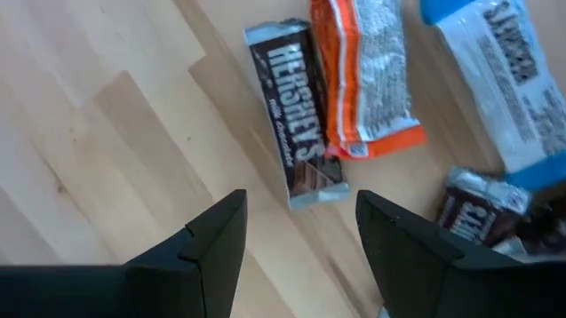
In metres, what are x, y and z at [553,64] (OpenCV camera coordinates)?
(0.108, -0.038, 0.115)

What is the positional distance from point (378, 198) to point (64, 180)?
192mm

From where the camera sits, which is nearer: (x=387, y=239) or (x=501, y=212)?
(x=387, y=239)

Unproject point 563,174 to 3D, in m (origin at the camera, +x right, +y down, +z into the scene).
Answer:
(0.113, 0.006, 0.116)

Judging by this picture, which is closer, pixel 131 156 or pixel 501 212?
pixel 501 212

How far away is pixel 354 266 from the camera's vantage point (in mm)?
159

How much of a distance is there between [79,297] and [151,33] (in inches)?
5.58

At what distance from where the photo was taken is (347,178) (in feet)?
0.478

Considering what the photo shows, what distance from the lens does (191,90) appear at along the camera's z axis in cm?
14.9

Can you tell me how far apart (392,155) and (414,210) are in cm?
3.1

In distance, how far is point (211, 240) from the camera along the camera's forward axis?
0.068 m

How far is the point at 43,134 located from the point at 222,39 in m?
0.132

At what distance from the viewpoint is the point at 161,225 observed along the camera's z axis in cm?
17.7

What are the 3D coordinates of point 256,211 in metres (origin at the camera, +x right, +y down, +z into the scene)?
(-0.015, 0.029, 0.161)

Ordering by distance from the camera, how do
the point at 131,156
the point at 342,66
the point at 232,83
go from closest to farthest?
the point at 342,66 < the point at 232,83 < the point at 131,156

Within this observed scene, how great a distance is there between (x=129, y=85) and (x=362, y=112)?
123mm

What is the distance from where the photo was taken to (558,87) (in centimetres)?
11.7

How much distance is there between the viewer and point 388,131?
0.401 ft

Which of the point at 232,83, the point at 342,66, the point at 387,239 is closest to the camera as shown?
the point at 387,239

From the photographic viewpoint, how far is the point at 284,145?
133mm

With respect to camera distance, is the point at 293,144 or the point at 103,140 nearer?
the point at 293,144

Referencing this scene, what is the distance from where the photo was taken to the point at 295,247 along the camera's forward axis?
16.3 centimetres

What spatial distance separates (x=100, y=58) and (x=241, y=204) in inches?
4.93
